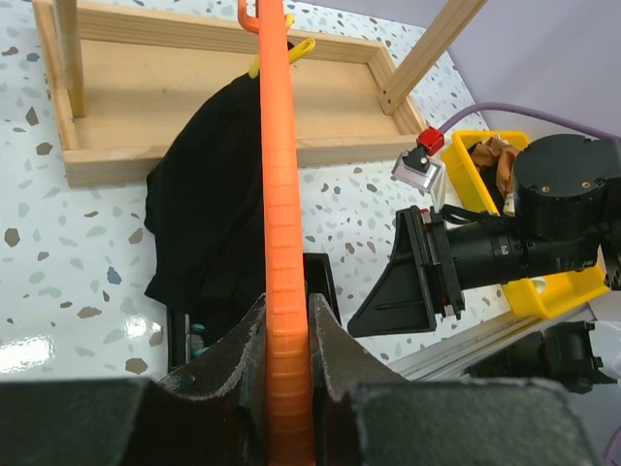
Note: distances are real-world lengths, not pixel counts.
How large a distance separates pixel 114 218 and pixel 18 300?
0.123m

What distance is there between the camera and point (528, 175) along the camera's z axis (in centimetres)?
25.4

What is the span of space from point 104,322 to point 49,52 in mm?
315

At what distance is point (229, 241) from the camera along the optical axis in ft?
1.246

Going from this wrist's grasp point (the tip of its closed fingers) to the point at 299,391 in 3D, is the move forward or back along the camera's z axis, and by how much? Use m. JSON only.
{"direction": "back", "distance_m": 0.051}

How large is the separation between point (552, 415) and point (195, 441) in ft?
0.144

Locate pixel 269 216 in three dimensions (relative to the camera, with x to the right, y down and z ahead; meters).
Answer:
(-0.014, -0.006, 0.109)

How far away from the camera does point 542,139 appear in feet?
0.862

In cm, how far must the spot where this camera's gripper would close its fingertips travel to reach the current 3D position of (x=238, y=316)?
28.2

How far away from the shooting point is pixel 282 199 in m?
0.109

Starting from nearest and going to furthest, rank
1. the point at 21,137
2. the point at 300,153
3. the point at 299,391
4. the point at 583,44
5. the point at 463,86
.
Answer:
the point at 299,391 < the point at 21,137 < the point at 300,153 < the point at 583,44 < the point at 463,86

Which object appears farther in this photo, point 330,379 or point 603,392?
point 603,392

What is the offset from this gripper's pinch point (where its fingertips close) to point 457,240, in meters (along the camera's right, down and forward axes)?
(0.127, -0.021, 0.171)

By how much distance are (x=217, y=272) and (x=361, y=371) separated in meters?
0.337

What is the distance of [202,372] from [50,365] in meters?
0.374

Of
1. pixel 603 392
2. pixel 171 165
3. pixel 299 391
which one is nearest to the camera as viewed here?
pixel 299 391

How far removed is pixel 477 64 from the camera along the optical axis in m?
0.912

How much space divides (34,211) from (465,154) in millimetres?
662

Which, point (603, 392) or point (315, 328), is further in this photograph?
point (603, 392)

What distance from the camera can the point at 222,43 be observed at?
59.4 centimetres

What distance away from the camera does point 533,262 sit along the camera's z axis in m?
0.299

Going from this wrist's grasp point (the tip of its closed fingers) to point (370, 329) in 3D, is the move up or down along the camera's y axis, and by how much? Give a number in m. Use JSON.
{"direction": "down", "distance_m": 0.056}

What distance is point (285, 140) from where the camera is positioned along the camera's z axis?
115mm

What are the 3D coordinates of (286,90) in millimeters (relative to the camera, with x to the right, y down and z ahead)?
(-10, -47, 123)

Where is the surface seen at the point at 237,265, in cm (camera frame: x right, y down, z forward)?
(-8.3, 3.1, 39.8)

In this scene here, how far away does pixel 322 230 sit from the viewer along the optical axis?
0.561m
